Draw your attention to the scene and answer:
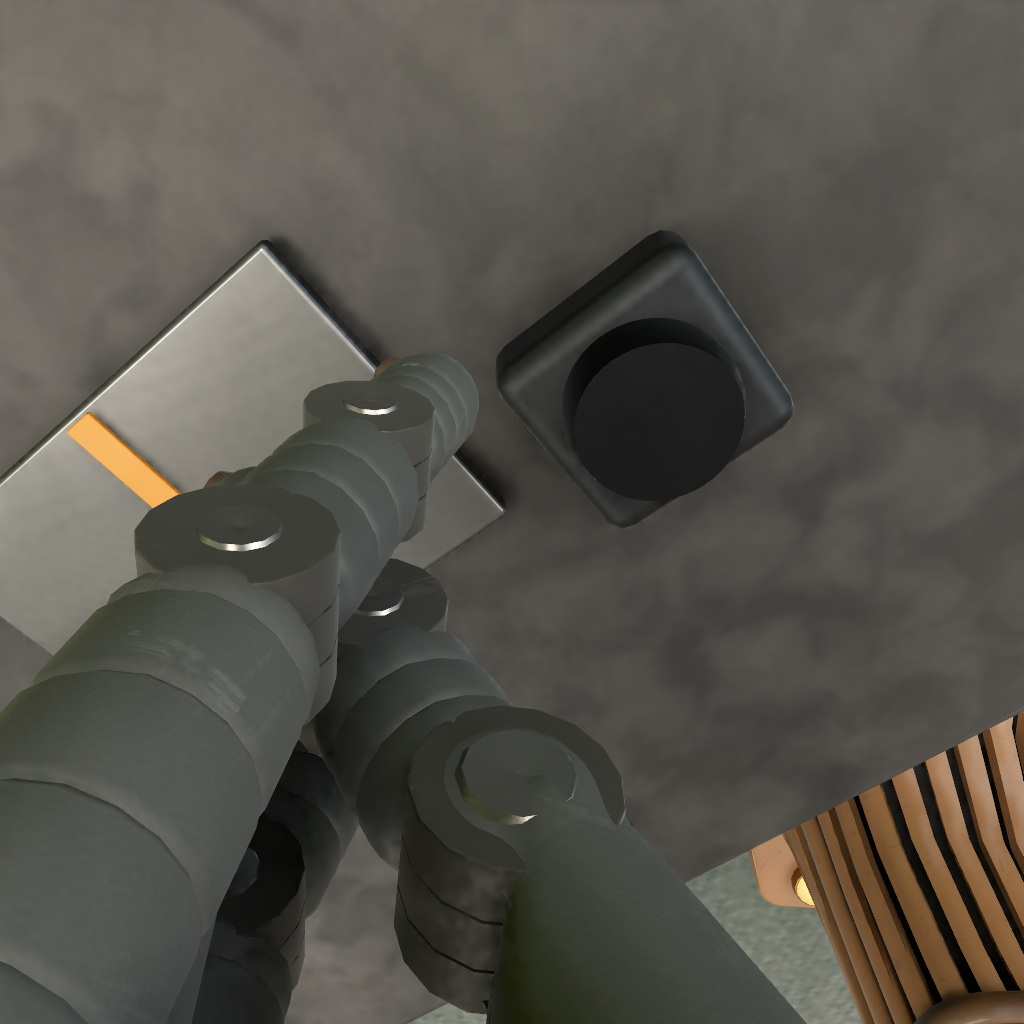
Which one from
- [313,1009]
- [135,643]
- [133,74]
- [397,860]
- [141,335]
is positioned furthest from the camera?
[313,1009]

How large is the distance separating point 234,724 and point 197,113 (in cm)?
31.1

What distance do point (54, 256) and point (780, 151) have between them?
11.02 inches

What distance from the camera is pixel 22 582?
392 millimetres

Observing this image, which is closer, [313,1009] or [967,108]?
[967,108]

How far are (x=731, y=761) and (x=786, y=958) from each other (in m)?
1.56

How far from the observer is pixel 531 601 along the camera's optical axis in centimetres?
41.8

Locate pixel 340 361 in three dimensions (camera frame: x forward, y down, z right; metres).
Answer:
(0.345, -0.060, -0.069)

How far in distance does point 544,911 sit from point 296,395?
0.30m

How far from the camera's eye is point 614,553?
40.6 centimetres

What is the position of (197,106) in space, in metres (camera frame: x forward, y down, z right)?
(0.310, -0.146, -0.113)

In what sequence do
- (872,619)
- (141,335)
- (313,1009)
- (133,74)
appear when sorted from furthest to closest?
(313,1009)
(872,619)
(141,335)
(133,74)

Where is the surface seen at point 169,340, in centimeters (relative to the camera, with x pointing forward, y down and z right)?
(33.9, -6.7, -13.5)

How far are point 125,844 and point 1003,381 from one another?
40.2 centimetres

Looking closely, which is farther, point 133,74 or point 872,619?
point 872,619

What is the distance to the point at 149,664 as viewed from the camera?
59 millimetres

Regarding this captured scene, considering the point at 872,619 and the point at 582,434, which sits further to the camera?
the point at 872,619

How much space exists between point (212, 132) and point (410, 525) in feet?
0.89

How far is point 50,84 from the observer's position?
0.30 metres

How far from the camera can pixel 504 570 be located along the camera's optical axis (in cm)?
40.9

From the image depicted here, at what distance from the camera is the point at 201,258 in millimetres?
336

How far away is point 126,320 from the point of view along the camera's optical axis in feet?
1.14

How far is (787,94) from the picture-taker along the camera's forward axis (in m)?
0.31
